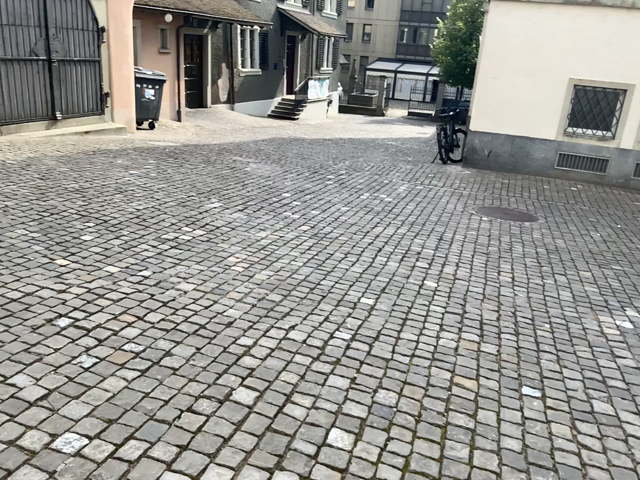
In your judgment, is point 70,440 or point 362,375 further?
point 362,375

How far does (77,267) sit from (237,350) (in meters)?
1.48

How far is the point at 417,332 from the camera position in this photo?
126 inches

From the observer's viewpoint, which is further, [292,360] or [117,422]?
[292,360]

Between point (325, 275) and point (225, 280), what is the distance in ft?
2.51

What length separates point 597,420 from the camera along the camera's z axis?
2.53 meters

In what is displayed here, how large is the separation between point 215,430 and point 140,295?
1376 millimetres

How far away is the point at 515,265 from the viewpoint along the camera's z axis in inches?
188

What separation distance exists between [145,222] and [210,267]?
123 centimetres

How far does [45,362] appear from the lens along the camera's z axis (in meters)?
2.42

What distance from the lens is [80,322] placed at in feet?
9.22

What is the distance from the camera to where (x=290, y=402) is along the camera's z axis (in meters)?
2.35

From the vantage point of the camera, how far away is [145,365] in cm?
250

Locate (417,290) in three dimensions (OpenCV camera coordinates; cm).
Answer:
(75, 36, 390)

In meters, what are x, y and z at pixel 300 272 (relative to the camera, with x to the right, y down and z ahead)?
(-0.11, 0.24, 3.99)

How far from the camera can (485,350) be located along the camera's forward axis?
308 centimetres

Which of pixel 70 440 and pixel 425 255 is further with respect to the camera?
pixel 425 255

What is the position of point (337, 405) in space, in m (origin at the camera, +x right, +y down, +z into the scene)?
(0.10, 0.73, 2.38)

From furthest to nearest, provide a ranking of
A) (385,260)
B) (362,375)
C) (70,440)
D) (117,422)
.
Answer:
1. (385,260)
2. (362,375)
3. (117,422)
4. (70,440)

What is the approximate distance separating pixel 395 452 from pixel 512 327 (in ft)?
5.41

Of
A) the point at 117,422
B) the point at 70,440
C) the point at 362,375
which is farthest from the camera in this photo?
the point at 362,375

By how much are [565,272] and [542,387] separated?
229cm

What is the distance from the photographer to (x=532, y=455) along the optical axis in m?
2.22
